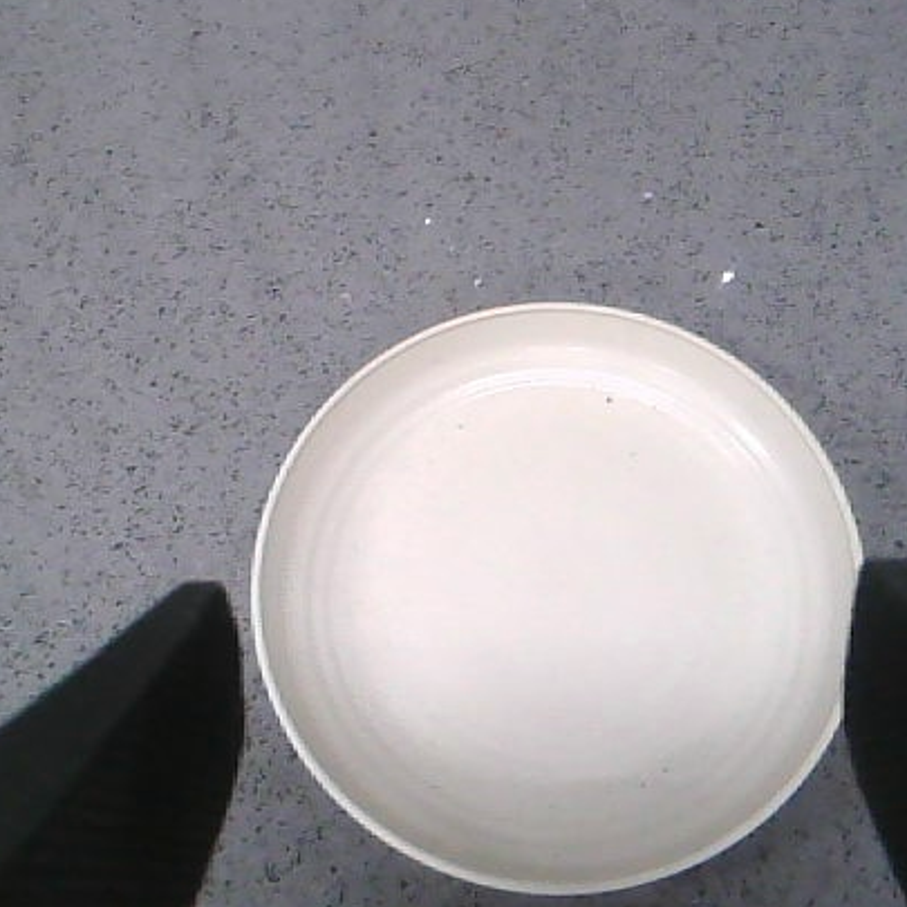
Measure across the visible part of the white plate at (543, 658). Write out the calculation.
Physical span: about 19.3 cm
Opposite edges: (513, 887), (590, 307)
Span in pixels = sqrt((590 - 513)^2 + (887 - 307)^2) = 585 px
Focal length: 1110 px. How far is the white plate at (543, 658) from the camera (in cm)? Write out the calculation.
Depth = focal length * physical span / span in pixels = 1110 * 19.3 / 585 = 36.6 cm
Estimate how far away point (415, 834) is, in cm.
31.8
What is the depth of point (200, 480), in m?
0.401
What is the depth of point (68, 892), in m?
0.078
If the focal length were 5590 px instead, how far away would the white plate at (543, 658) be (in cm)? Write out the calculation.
Depth = focal length * physical span / span in pixels = 5590 * 19.3 / 585 = 184.4 cm
